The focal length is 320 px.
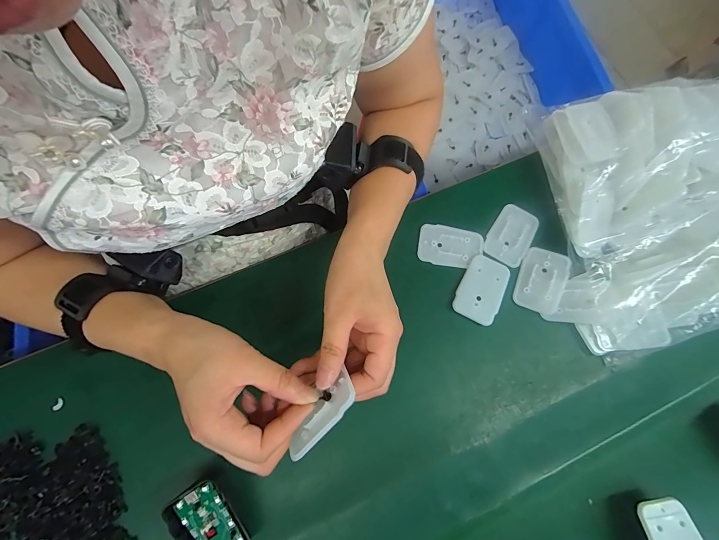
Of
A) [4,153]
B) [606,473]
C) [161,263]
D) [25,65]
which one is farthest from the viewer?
[606,473]

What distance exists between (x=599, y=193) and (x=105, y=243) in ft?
1.423

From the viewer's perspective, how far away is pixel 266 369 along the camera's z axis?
0.750ft

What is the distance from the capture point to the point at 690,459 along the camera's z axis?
0.314 meters

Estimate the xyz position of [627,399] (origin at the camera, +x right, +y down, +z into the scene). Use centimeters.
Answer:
(26.0, 12.5, 31.4)

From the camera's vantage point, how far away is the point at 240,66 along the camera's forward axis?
17.9 centimetres

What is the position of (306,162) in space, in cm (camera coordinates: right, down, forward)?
(-3.7, -7.5, 22.7)

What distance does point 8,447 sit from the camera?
287 millimetres

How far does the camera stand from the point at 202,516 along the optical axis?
0.256 m

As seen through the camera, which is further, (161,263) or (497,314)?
(497,314)

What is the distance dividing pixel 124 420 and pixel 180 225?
217mm

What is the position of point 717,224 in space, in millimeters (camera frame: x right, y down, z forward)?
(336, -42, 304)

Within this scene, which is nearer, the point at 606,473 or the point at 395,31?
the point at 395,31

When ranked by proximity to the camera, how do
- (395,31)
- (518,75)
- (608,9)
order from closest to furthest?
(395,31), (518,75), (608,9)

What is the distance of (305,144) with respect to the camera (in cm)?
21.8

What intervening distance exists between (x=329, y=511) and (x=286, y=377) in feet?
0.489

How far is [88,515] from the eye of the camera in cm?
27.1

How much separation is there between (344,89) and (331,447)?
0.307 metres

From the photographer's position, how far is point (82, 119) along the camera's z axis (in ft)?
0.521

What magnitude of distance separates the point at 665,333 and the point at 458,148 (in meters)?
0.464

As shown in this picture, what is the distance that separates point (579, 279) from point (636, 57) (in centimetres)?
150.1

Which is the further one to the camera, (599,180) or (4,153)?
(599,180)

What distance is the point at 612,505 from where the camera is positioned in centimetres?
29.7
